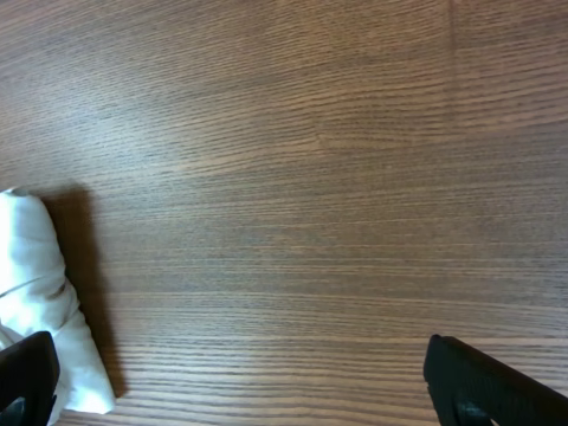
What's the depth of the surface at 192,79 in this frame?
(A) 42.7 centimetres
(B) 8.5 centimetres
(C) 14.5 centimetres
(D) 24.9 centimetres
(D)
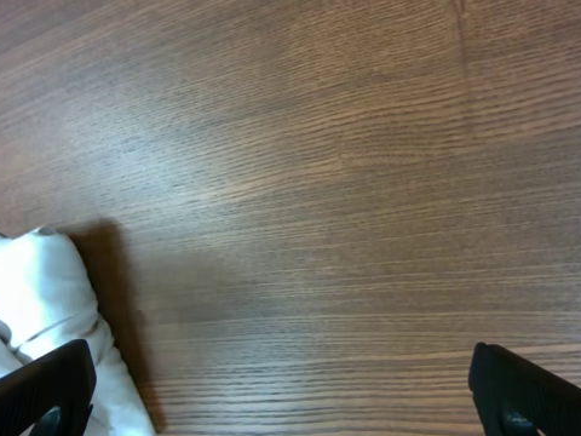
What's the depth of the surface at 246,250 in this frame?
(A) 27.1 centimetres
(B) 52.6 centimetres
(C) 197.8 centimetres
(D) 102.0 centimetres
(A)
